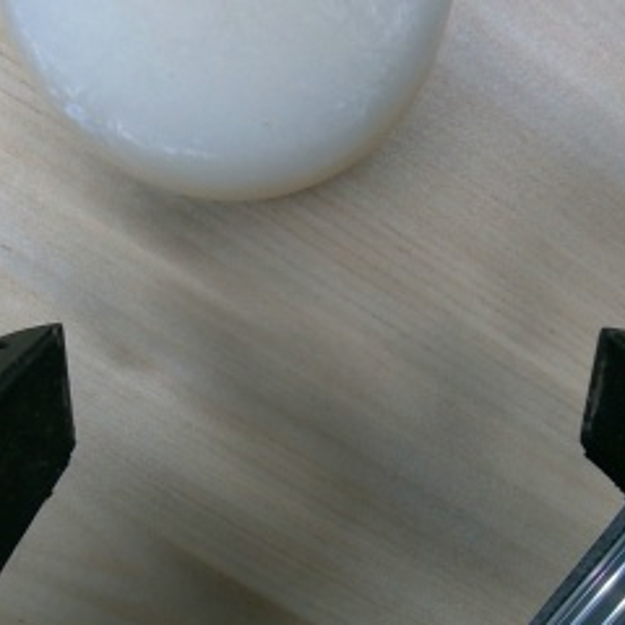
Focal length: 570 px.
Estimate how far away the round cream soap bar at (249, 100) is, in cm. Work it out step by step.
Physical span ≈ 5.0 cm
Opposite edges: (55, 100), (410, 100)
Apparent span = 410 − 55 = 355 px
Depth = focal length × physical span / apparent span = 570 × 5.0 / 355 = 8.0 cm
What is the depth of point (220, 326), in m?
0.123
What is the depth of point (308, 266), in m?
0.121
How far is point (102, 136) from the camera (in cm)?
8.0
